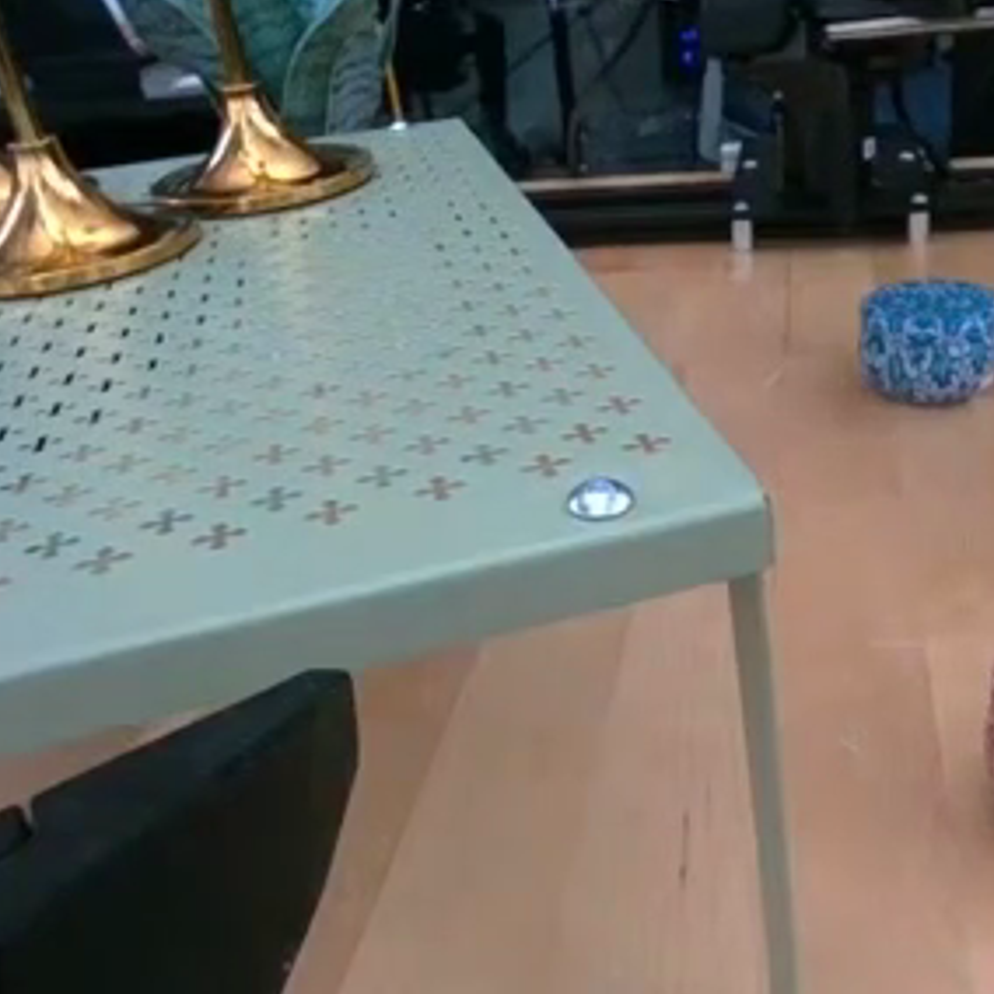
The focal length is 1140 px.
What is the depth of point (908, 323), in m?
0.490
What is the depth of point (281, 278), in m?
0.274
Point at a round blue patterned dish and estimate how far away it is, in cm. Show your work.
Pixel: (936, 316)
Edges: (932, 281), (932, 404)
Apparent size = 404 - 281 = 123 px
Real size ~ 5.4 cm
Distance = focal length * real size / apparent size = 1140 * 5.4 / 123 = 50.0 cm
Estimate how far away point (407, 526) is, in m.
0.162
